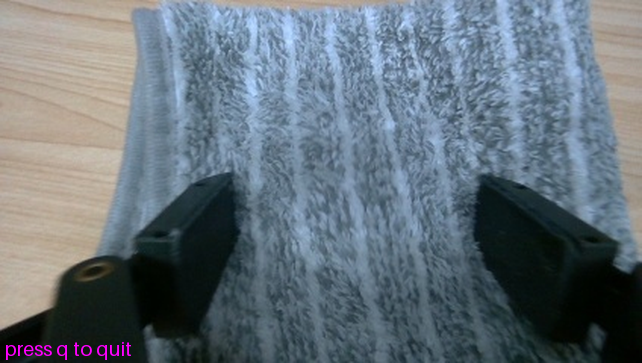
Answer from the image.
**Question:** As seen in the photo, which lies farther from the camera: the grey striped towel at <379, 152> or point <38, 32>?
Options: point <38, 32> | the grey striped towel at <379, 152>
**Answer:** point <38, 32>

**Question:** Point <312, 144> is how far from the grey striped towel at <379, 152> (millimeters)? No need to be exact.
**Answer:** 20 mm

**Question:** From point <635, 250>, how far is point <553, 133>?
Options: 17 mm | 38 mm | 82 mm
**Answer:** 38 mm

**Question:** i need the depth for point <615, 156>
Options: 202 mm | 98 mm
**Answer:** 98 mm

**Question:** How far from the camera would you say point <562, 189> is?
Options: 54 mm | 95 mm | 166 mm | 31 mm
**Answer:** 95 mm

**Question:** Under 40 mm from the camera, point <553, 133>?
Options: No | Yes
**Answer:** No

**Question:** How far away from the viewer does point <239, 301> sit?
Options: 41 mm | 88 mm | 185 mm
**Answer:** 88 mm

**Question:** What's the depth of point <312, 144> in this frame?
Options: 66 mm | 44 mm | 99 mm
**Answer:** 99 mm

